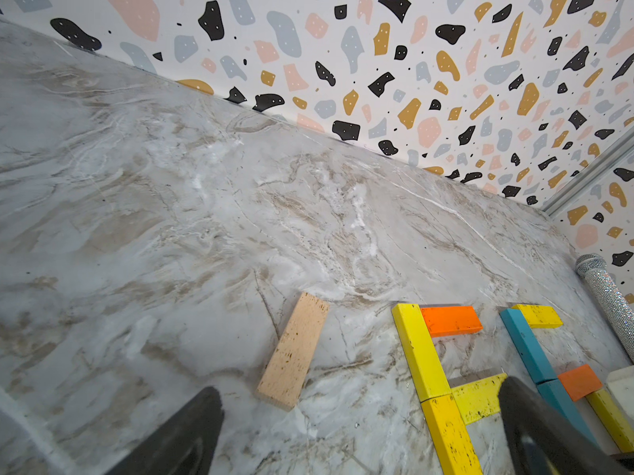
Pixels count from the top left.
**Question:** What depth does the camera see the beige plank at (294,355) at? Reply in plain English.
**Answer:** Seen from the camera, the beige plank at (294,355) lies at a depth of 211mm.

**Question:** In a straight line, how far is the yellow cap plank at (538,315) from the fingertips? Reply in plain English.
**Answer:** Measured from the fingertips, the yellow cap plank at (538,315) is 409mm away.

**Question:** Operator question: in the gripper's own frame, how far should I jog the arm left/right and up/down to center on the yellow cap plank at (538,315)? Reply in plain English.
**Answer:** The in-plane displacement from the gripper axis to the yellow cap plank at (538,315) amounts to 277mm to the right and 174mm down.

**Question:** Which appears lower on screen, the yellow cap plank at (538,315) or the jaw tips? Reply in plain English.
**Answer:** The jaw tips are lower in the picture.

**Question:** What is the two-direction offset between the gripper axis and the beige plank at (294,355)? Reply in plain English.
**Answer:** The sideways and vertical offset from the gripper's axis to the beige plank at (294,355) is 44mm to the left and 79mm down.

